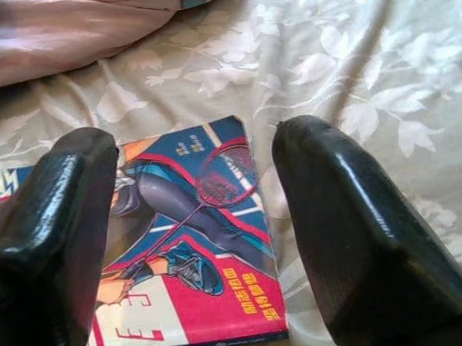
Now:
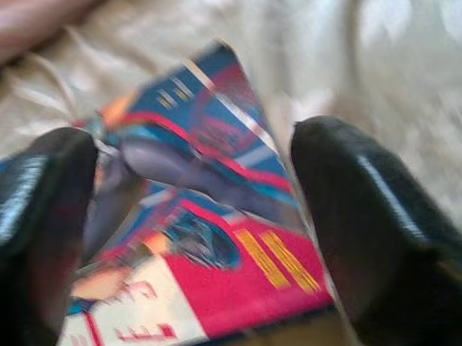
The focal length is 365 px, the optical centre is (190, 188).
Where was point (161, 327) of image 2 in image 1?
[153, 332]
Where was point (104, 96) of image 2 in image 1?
[126, 131]
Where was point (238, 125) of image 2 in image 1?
[237, 184]
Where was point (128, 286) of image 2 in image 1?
[131, 296]
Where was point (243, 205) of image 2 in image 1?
[231, 248]
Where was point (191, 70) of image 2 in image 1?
[205, 129]
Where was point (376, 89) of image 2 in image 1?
hidden
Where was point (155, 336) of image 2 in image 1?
[147, 338]
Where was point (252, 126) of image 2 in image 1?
[247, 187]
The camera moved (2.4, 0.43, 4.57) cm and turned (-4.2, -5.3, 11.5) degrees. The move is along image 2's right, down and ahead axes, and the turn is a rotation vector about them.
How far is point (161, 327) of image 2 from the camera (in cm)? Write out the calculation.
Match in image 1: (153, 332)
Lens distortion: small
Without the rotation = (153, 332) rotated by (4.2, 5.3, -11.5) degrees = (213, 303)
Parallax in x = 213 − 161 = 52 px
Pixels from centre = 213 − 190 = 23 px
Depth = (focal length × move right − pixels from centre × move ahead) ÷ parallax = (365 × 2.4 − 23 × 4.57) ÷ 52 = (876 − 105.11) ÷ 52 = 770.89 ÷ 52 = 14.8 cm
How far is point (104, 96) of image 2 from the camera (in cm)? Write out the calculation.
Match in image 1: (126, 131)
Lens distortion: small
Without the rotation = (126, 131) rotated by (4.2, 5.3, -11.5) degrees = (147, 115)
Parallax in x = 147 − 104 = 43 px
Pixels from centre = 147 − 190 = -43 px
Depth = (focal length × move right − pixels from centre × move ahead) ÷ parallax = (365 × 2.4 − (-43) × 4.57) ÷ 43 = (876 − (-196.51)) ÷ 43 = 1072.51 ÷ 43 = 24.9 cm
